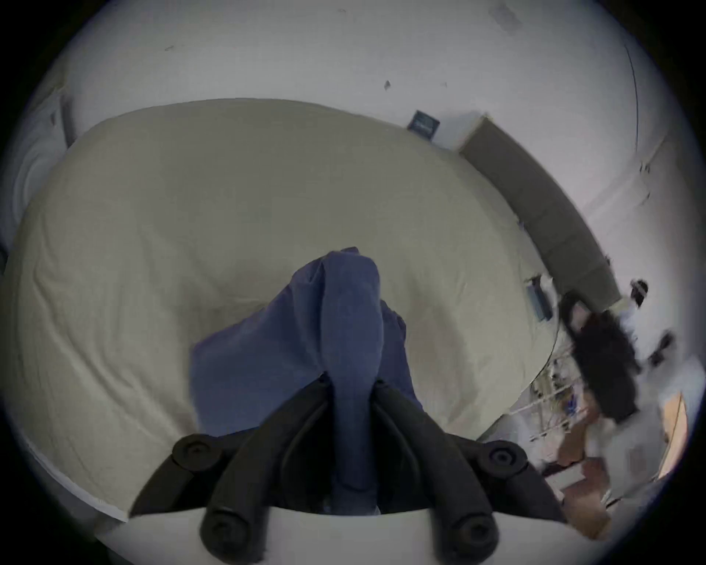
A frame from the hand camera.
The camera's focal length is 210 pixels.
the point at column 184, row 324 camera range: 7 in
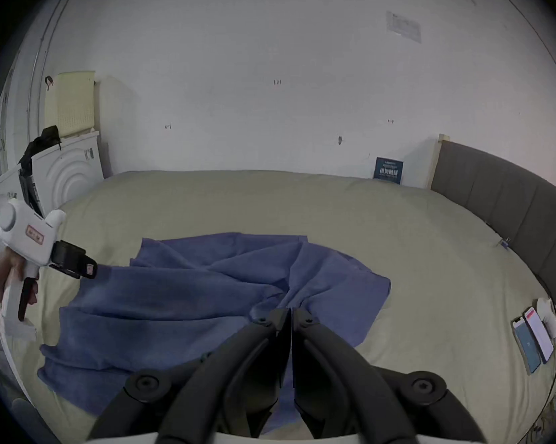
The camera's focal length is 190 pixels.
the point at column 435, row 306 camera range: 9 in
